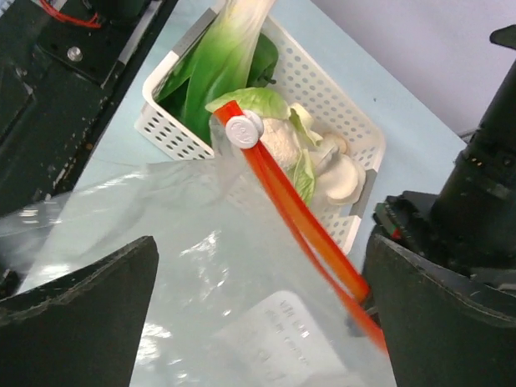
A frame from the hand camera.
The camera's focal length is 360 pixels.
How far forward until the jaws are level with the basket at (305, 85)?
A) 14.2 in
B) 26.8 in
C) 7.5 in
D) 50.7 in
A
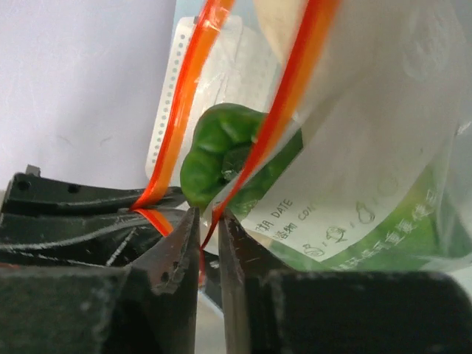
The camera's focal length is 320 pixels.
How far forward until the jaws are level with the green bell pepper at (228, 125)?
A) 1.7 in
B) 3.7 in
A
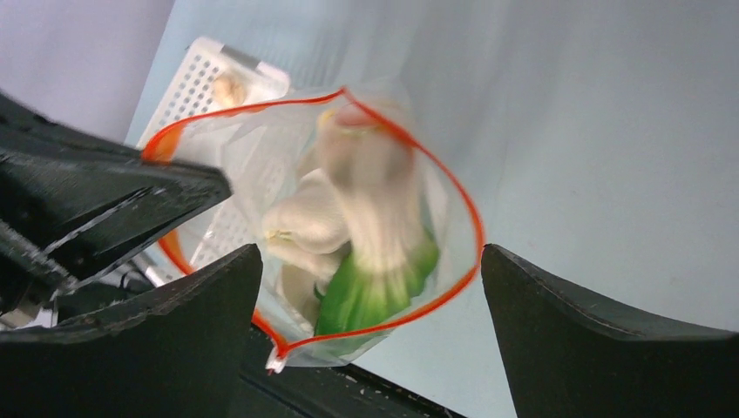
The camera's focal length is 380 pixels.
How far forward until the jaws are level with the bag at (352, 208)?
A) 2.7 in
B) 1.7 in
B
